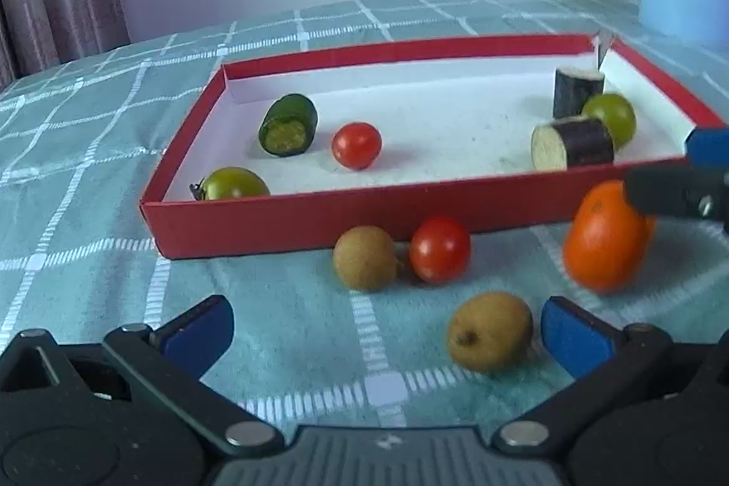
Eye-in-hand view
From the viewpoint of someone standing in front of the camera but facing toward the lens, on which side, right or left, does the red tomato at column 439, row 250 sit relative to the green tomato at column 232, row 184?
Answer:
left
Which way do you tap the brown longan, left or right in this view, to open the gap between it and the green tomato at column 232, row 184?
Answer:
right
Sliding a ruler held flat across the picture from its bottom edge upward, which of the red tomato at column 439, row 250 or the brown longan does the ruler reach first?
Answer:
the brown longan
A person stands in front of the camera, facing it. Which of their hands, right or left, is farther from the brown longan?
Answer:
right
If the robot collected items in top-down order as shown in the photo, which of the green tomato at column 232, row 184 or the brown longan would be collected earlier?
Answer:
the green tomato
